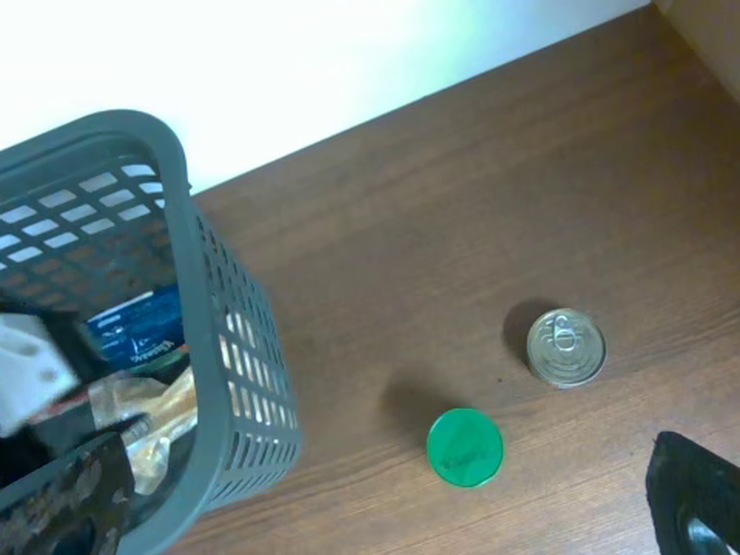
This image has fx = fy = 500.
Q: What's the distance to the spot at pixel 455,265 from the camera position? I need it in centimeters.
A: 57.2 centimeters.
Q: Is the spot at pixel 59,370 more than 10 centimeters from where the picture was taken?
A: Yes.
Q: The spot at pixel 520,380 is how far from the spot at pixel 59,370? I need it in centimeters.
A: 40.2 centimeters.
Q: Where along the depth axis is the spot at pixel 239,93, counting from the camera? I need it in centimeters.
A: 56.6 centimeters.
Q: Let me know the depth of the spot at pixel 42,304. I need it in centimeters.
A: 53.5 centimeters.
